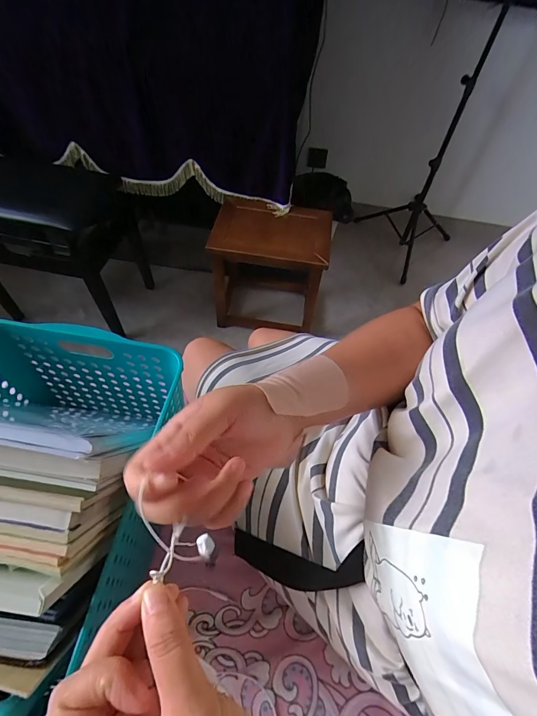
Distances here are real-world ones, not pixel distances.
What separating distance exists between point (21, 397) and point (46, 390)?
0.107ft

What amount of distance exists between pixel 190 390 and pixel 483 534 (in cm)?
48.3

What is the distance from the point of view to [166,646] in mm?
165

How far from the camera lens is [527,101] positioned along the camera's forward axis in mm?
1367

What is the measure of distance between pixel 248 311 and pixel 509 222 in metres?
1.427

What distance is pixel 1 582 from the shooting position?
0.245 m

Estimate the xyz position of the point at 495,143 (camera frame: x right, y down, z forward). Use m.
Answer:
(0.952, -0.902, 1.445)

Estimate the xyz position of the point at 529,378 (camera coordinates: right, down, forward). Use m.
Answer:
(0.169, 0.013, 0.222)

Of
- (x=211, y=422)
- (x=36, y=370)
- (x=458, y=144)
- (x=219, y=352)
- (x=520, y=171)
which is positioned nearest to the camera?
(x=211, y=422)

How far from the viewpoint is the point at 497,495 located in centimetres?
19.3

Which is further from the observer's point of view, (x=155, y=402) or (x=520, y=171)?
(x=520, y=171)

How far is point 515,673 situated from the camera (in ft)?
0.457

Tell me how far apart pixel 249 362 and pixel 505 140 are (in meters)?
1.644

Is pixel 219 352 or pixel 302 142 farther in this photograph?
pixel 302 142

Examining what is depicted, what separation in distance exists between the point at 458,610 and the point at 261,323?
1254mm

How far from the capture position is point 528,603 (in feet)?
0.478

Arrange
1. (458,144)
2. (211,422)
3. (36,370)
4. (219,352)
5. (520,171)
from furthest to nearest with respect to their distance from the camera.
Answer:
1. (520,171)
2. (458,144)
3. (219,352)
4. (36,370)
5. (211,422)

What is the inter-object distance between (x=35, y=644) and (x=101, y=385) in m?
0.315

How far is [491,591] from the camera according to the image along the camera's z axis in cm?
16.0

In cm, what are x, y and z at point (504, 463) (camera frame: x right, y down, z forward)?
(14.1, 6.3, 20.6)

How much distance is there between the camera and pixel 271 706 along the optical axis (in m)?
0.390

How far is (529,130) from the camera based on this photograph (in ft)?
4.788

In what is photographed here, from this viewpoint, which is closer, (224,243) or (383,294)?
(224,243)
